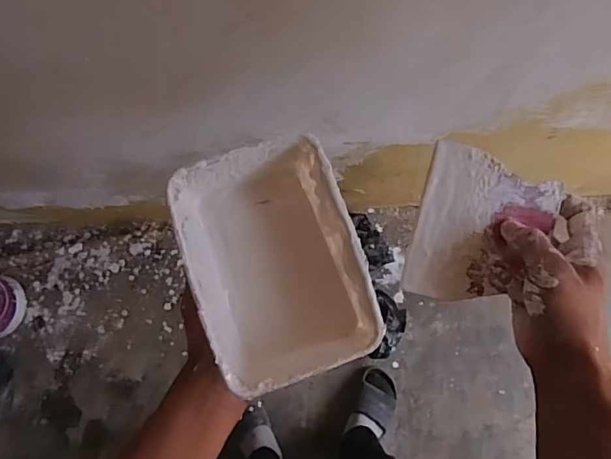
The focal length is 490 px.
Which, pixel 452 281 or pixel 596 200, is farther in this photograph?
pixel 596 200

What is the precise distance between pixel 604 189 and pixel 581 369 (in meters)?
1.08

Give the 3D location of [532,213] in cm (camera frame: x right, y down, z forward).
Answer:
(18.3, -1.3, 39.4)

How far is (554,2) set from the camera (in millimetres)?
591

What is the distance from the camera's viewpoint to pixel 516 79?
677 millimetres

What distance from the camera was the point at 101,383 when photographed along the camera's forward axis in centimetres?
129.3

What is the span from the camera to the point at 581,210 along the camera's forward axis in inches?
15.38

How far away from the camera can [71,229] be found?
1.36m

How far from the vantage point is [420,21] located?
2.199 feet

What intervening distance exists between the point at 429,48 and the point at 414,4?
62 mm

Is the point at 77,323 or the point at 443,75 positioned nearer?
the point at 443,75

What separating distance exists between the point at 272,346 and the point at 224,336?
0.06 metres

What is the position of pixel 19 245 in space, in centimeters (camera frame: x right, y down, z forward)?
(-82.7, 4.7, 141.4)

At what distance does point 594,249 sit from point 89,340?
127.5 centimetres

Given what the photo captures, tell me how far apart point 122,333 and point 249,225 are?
105.2 centimetres

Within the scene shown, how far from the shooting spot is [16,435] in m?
1.26

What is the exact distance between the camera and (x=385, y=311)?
1214 millimetres

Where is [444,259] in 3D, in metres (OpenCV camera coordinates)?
(0.111, 0.024, 0.390)

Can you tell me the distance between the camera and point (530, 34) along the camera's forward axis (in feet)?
2.06

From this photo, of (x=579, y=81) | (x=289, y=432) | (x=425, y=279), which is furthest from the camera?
(x=289, y=432)

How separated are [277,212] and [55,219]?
100.6cm

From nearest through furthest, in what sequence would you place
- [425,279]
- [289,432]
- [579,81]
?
[425,279], [579,81], [289,432]

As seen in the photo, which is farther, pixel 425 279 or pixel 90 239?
pixel 90 239
